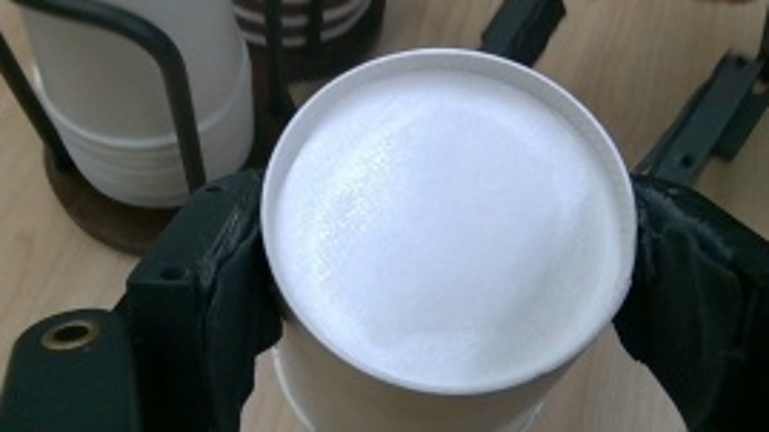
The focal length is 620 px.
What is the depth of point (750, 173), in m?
0.31
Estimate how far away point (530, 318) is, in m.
0.09
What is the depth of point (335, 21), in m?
0.29
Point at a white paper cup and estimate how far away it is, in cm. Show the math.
Location: (450, 201)
Endpoints: (273, 266), (630, 266)
Apparent size = 630 − 273 = 357 px
Actual size ≈ 5.0 cm
Distance from the camera = focal length × actual size / apparent size = 620 × 5.0 / 357 = 8.7 cm
